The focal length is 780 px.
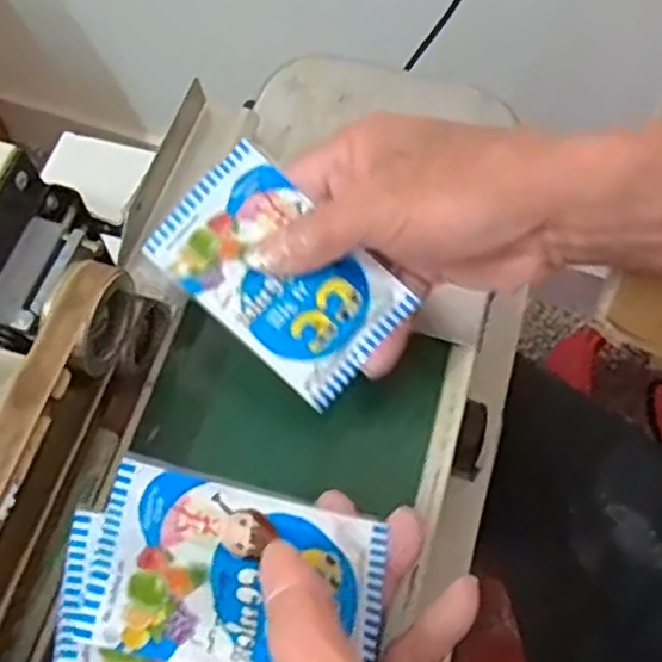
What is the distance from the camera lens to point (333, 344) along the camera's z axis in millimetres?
338

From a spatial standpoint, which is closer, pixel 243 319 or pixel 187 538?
pixel 187 538

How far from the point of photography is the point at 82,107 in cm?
137.9

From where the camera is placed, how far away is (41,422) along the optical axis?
0.305 meters

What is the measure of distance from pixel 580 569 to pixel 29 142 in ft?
4.256

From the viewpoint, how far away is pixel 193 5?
118.5 cm

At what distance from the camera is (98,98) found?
1.337 meters

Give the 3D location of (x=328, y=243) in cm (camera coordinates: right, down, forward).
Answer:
(-0.1, -3.5, 31.3)

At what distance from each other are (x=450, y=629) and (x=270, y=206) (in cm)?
18.2

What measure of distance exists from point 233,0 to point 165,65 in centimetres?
16.5

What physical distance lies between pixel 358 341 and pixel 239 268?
0.198 feet

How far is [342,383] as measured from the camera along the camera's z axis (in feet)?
1.116

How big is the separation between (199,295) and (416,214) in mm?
103

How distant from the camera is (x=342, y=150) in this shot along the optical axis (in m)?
0.326

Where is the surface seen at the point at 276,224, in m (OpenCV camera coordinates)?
(-0.024, -0.046, 0.337)

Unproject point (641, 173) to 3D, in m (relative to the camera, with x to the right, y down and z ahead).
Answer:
(0.112, -0.057, 0.287)

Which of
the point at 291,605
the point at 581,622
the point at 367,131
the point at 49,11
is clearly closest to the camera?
the point at 291,605

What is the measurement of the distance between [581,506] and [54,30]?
107.4 cm

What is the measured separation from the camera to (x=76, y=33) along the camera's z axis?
1.204m

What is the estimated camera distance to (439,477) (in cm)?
36.7

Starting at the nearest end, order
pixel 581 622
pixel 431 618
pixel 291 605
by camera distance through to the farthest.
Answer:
pixel 291 605
pixel 431 618
pixel 581 622

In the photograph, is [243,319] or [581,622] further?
[581,622]

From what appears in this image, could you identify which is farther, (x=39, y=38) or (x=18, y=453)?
(x=39, y=38)
